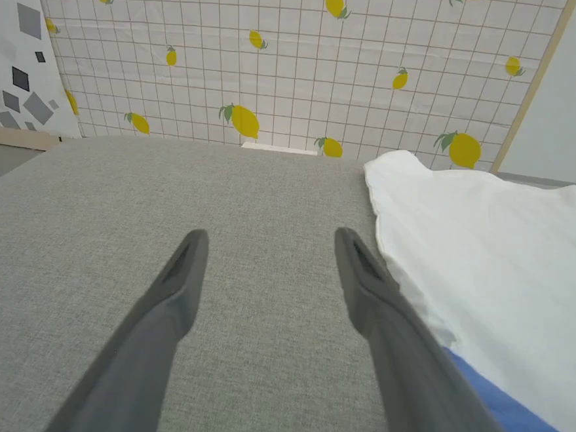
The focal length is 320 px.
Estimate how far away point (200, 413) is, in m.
0.162
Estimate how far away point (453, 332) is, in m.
0.189
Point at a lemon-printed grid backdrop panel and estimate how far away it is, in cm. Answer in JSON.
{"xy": [299, 58], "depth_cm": 80.0}
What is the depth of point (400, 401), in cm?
7.3
